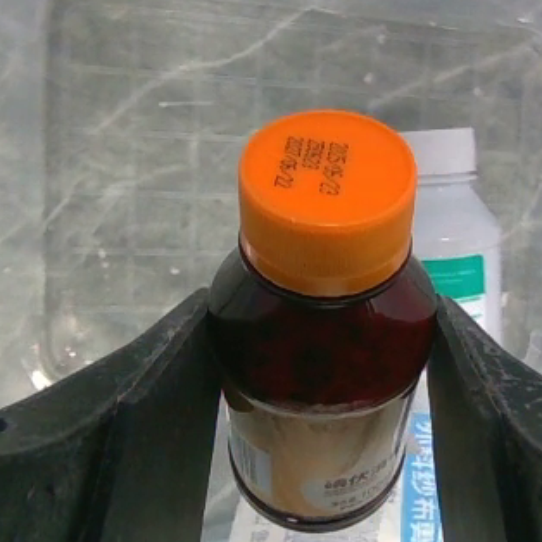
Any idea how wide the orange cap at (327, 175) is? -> 2.7 centimeters
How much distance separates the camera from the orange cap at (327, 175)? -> 10.6 centimeters
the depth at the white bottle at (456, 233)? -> 23.3 centimeters
